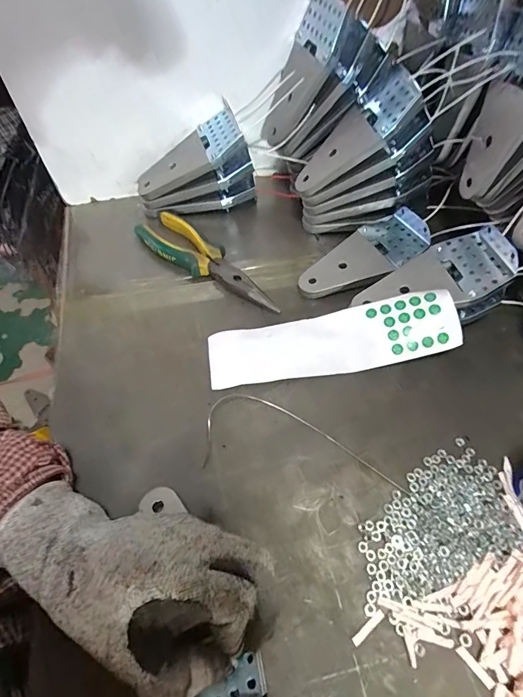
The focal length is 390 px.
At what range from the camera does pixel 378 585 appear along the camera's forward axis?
0.856ft

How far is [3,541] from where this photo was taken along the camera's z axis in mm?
225

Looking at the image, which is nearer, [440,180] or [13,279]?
[440,180]

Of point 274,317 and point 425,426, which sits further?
point 274,317

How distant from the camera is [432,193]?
432 mm

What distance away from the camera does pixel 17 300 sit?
4.745 feet

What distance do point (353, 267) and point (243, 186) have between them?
0.539 feet

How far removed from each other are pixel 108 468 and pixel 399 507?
0.23 metres

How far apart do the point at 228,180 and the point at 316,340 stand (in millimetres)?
217

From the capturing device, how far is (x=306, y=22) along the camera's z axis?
1.260 ft

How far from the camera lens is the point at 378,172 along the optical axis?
39.3cm

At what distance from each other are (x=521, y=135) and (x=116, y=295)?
1.286 ft

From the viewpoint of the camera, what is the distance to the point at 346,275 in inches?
15.76

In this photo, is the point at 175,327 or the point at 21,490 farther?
the point at 175,327

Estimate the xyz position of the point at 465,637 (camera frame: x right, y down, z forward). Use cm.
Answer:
(12.9, 18.3, 24.4)

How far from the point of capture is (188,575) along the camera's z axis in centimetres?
19.4

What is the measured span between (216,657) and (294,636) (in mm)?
73

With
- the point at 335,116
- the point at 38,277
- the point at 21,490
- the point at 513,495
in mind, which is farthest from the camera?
the point at 38,277

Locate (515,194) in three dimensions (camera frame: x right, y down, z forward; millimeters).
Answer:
(239, -144, 363)

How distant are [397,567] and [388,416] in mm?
113

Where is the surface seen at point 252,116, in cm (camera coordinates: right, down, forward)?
(-1.0, -27.1, 45.1)

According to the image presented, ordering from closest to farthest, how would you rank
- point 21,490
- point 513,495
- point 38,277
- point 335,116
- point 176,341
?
point 21,490 < point 513,495 < point 176,341 < point 335,116 < point 38,277

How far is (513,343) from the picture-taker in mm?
370
